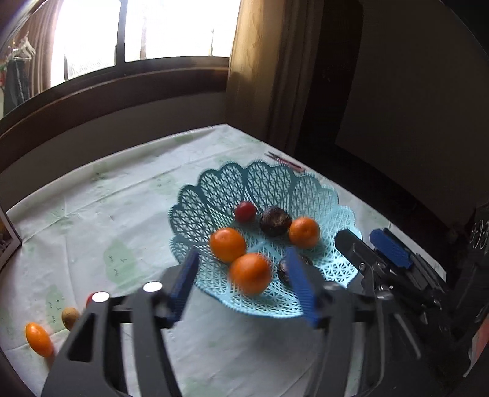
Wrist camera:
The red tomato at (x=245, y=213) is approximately 2.9 centimetres in width.
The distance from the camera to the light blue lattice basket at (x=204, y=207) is 23.4 centimetres.
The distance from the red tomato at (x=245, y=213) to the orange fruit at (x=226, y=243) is 6.4 centimetres.
